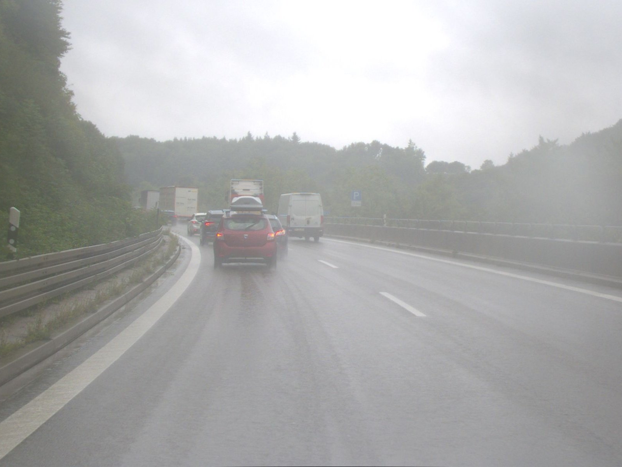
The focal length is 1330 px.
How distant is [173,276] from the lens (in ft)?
104

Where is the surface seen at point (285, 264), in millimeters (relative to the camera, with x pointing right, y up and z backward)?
(-662, -797, -35091)

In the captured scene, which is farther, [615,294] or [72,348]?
[615,294]

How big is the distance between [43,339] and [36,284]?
4587mm

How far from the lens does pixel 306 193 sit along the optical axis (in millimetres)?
69211

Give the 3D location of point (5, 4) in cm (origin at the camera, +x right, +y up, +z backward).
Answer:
(-1229, 914, -5368)

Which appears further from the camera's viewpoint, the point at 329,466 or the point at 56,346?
the point at 56,346

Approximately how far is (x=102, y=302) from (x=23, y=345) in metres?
5.76

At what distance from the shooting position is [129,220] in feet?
105

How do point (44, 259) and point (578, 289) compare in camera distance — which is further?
point (578, 289)

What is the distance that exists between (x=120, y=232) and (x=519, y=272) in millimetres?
10564

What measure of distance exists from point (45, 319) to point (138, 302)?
19.3 ft

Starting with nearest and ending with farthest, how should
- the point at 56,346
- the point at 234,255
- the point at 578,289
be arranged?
the point at 56,346 → the point at 578,289 → the point at 234,255

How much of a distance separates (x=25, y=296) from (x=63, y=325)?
87cm

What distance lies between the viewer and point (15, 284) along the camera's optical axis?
16.1 metres

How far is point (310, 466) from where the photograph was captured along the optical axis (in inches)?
319

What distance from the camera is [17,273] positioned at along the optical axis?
1631 cm

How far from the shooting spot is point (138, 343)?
623 inches

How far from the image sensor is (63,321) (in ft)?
51.3

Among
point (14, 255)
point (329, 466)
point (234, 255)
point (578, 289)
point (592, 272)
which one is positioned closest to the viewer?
point (329, 466)

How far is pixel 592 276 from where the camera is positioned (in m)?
30.1

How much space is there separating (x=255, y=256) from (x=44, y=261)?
18.6 meters

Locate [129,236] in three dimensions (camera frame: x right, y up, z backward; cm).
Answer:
(-399, -7, -2940)
